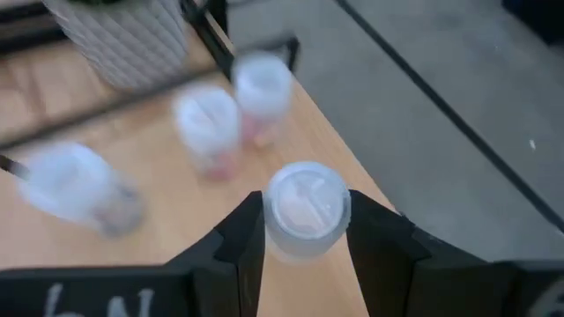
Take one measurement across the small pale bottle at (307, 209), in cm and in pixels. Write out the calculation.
Physical size ~ 3.7 cm
Edges: (307, 162), (307, 257)
Size in pixels = 257 - 162 = 95 px
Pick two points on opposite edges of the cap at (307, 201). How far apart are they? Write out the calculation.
Physical size ~ 3.8 cm
Edges: (307, 162), (307, 258)
Size in pixels = 258 - 162 = 96 px
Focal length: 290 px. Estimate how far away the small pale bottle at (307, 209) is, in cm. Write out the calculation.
Distance from the camera = focal length * physical size / size in pixels = 290 * 3.7 / 95 = 11.3 cm
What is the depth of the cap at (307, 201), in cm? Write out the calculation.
Distance from the camera = focal length * physical size / size in pixels = 290 * 3.8 / 96 = 11.5 cm
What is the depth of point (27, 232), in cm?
29.9
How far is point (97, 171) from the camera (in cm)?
13.8
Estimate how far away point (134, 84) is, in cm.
36.4
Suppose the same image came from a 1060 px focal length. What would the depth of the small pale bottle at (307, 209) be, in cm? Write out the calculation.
Distance from the camera = focal length * physical size / size in pixels = 1060 * 3.7 / 95 = 41.3 cm
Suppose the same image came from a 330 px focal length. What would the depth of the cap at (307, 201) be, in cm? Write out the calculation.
Distance from the camera = focal length * physical size / size in pixels = 330 * 3.8 / 96 = 13.1 cm
